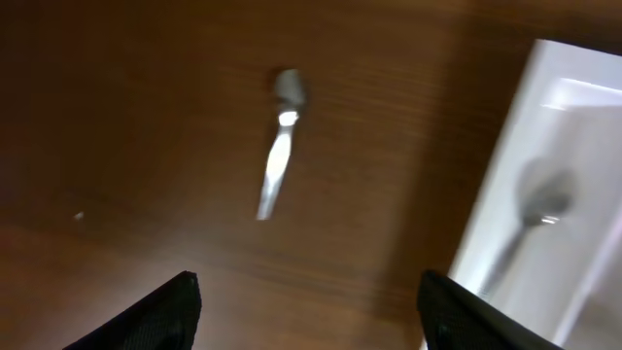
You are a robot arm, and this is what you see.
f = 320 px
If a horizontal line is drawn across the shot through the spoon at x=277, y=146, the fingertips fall below it.
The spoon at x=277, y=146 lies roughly 20.2 cm from the fingertips.
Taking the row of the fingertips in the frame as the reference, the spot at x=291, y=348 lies below it.
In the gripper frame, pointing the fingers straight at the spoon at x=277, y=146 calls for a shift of 3.1 cm left and 3.0 cm down.
